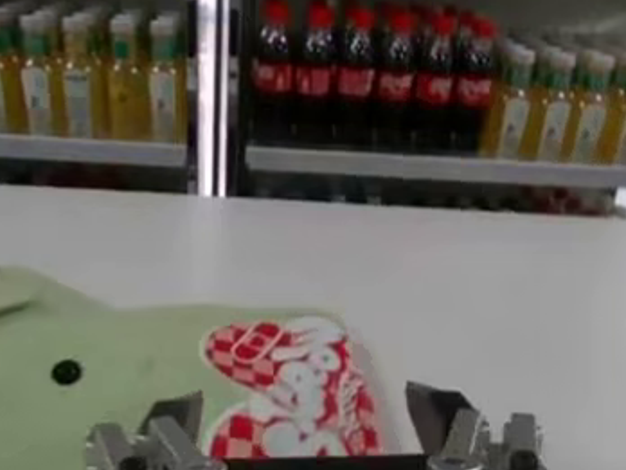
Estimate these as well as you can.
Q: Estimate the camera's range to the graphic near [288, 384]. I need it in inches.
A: Close to 12.6 in.
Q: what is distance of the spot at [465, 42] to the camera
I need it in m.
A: 1.051 m from the camera.
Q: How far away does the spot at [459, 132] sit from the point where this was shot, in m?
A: That's 1.100 m.
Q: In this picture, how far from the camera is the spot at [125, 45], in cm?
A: It's about 101.3 cm away.
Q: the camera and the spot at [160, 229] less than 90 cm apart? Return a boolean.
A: True
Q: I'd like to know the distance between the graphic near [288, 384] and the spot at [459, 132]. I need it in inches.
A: My estimate is 34.2 in.
